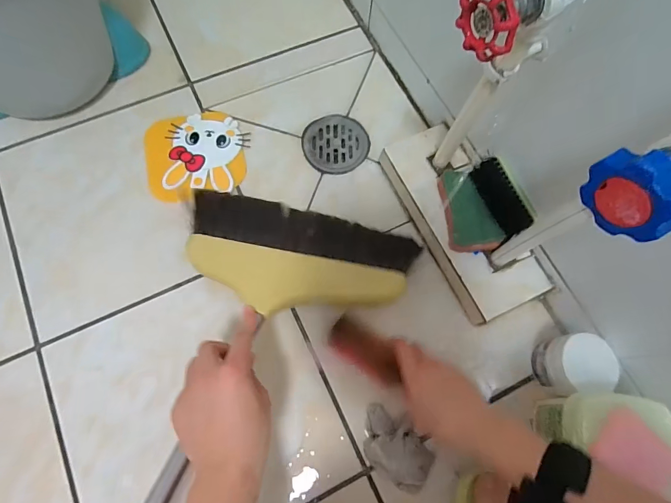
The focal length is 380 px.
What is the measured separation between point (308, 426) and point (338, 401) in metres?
0.048

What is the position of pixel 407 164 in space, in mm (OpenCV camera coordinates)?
(102, -124, 543)

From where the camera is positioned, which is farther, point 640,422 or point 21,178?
point 21,178

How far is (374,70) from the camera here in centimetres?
62.6

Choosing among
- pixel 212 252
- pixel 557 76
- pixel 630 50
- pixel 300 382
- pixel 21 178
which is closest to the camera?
pixel 630 50

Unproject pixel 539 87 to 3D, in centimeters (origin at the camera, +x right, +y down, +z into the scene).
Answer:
(20.3, -16.3, 37.7)

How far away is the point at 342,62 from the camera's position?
2.082ft

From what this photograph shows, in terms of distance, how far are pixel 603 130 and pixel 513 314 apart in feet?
0.883

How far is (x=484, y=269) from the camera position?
1.603 feet

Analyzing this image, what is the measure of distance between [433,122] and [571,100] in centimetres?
24.7

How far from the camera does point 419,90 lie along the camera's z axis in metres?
0.584

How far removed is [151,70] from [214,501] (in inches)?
24.32

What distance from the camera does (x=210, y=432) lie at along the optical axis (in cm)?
30.5

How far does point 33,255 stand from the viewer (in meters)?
0.518

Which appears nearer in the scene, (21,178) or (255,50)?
(21,178)

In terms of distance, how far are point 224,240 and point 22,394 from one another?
0.308 metres

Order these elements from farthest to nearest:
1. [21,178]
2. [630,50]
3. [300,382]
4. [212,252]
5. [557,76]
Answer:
1. [21,178]
2. [300,382]
3. [212,252]
4. [557,76]
5. [630,50]

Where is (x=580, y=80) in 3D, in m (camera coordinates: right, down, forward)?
(0.221, -0.155, 0.343)

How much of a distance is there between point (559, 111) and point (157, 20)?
2.098 feet

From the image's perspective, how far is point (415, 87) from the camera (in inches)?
23.08

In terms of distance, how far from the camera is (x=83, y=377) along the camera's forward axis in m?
0.464

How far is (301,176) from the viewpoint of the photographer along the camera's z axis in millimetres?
572

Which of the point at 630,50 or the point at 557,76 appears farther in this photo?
the point at 557,76
